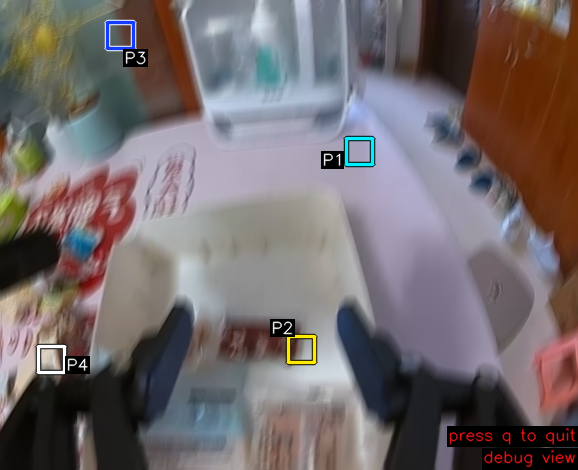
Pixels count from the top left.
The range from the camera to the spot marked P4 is 0.220 m.
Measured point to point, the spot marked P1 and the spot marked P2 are 0.344 m apart.
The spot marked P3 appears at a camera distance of 0.442 m.
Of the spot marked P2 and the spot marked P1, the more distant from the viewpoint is the spot marked P1.
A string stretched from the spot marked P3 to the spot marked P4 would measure 0.648 m.
